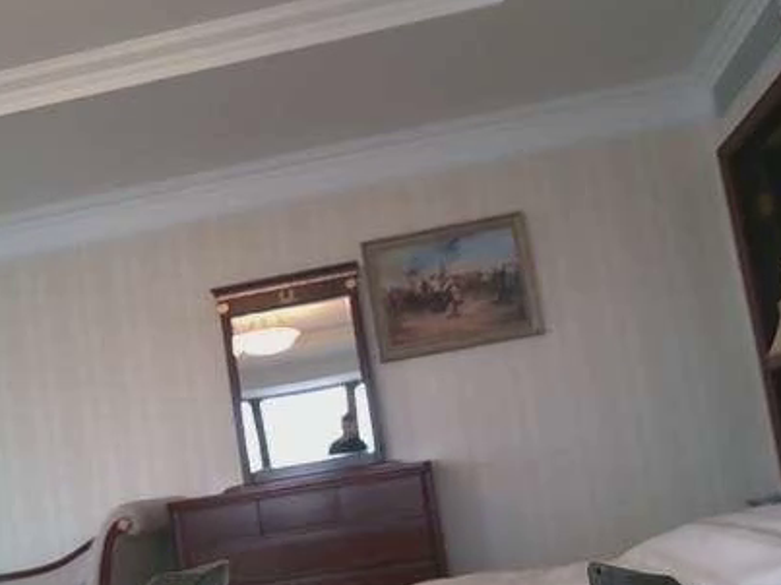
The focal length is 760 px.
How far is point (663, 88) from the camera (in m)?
3.483
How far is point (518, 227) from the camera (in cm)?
352.3
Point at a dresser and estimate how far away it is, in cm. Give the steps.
Pixel: (355, 527)
Endpoints: (177, 558), (437, 517)
Size in pixels = √((437 - 177)² + (558 - 517)²) = 263 px
Actual size ≈ 110.2 cm
Depth = focal length × actual size / size in pixels = 760 × 110.2 / 263 = 318.4 cm
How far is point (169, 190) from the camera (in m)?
3.717
